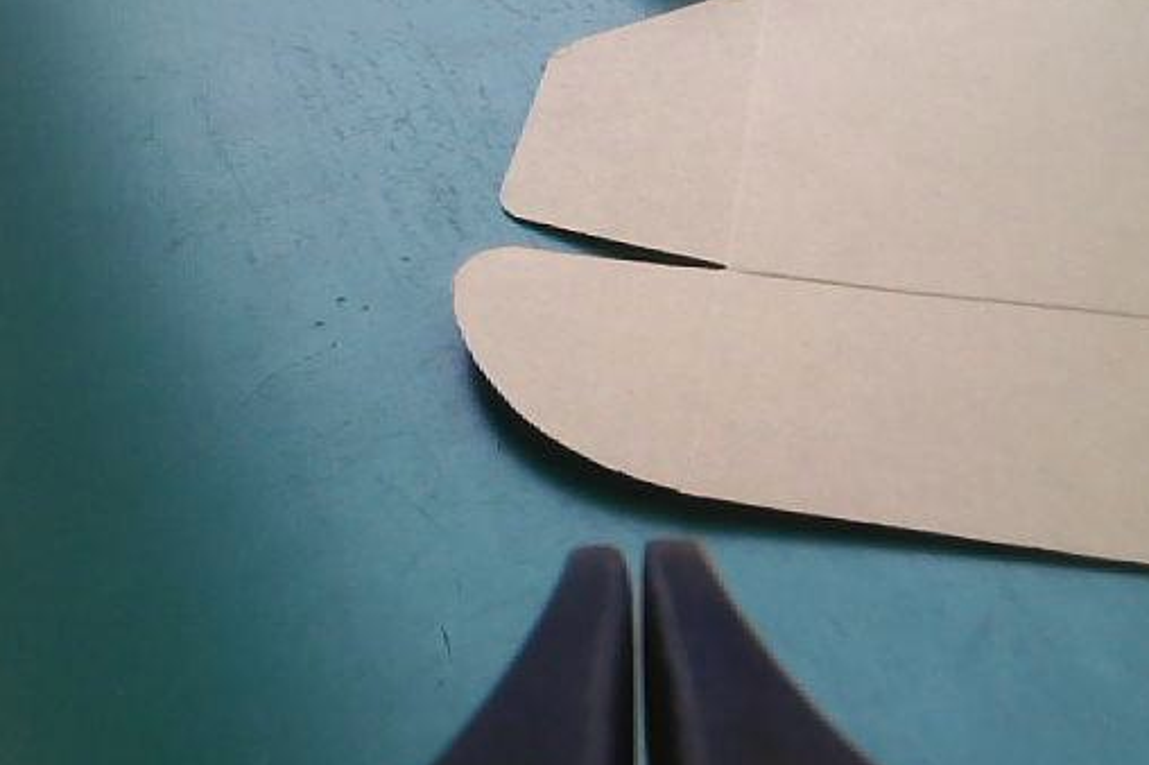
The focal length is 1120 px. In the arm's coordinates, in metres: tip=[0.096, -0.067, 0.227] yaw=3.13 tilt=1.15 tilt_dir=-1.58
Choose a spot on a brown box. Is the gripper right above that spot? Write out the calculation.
Brown box: at (1041, 116)
Where the gripper would land: below the image
Error right in the image ~ 0.178 m
Error up in the image ~ 0.337 m
Image right, in the arm's axes = (cos(yaw), sin(yaw)) = (cos(3.13), sin(3.13)) = (-1.000, 0.012)
Image up, in the arm's axes = (-sin(yaw), cos(yaw)) = (-0.012, -1.000)
Move = error right * image right + error up * image up = 0.178 * (-1.000, 0.012) + 0.337 * (-0.012, -1.000) = (-0.182, -0.335) m
Goal = tip + move = (0.096, -0.067) + (-0.182, -0.335) = (-0.086, -0.402) m
Length of the move = sqrt((-0.182)**2 + (-0.335)**2) = 0.381 m
Lined up (within 0.02 m)? 0.381 >= 0.02, so no
